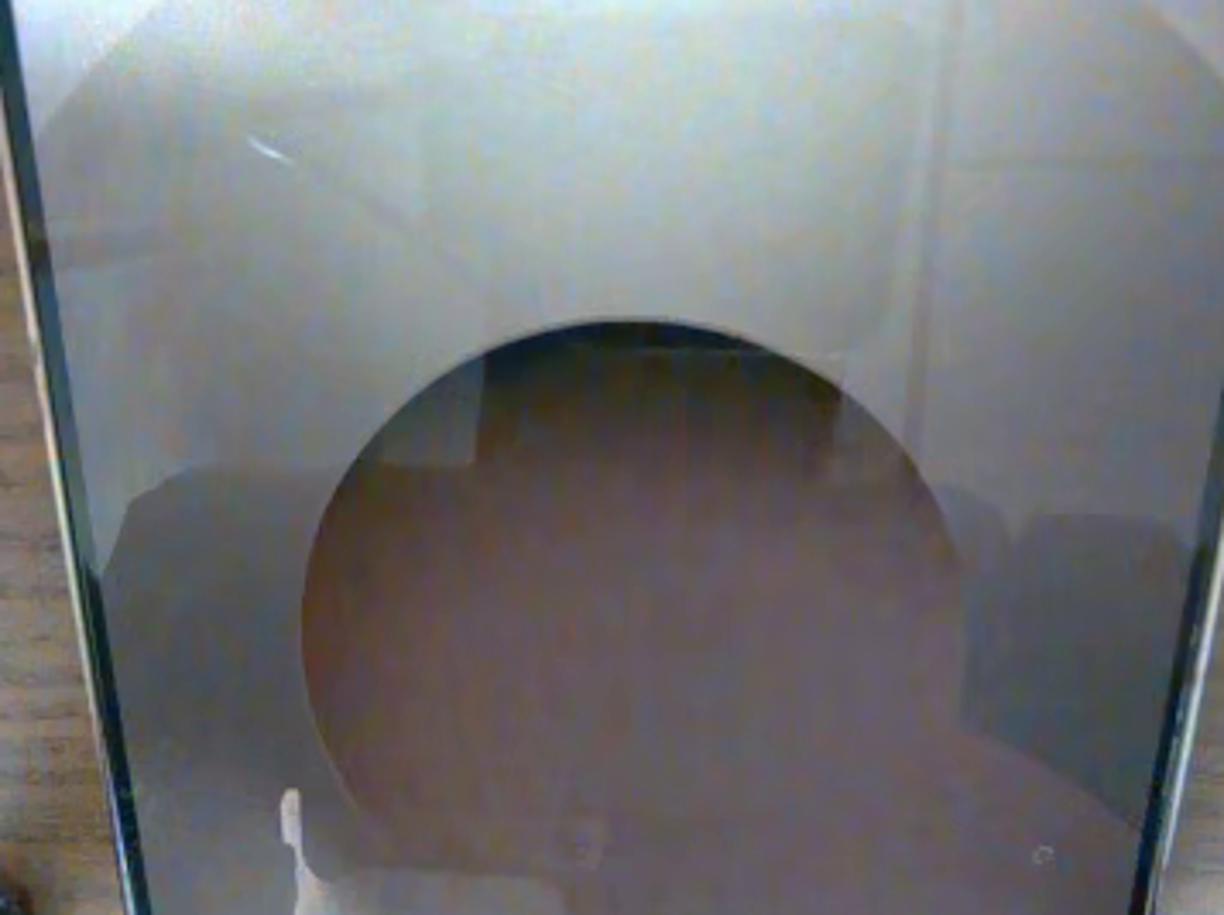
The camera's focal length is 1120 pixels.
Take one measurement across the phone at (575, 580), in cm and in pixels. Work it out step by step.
True size: about 8.2 cm
Opposite edges: (73, 580), (1215, 580)
Size in pixels = 1215 - 73 = 1142 px
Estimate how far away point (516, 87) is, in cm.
6.7
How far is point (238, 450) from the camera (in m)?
0.07
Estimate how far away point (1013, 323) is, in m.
0.07
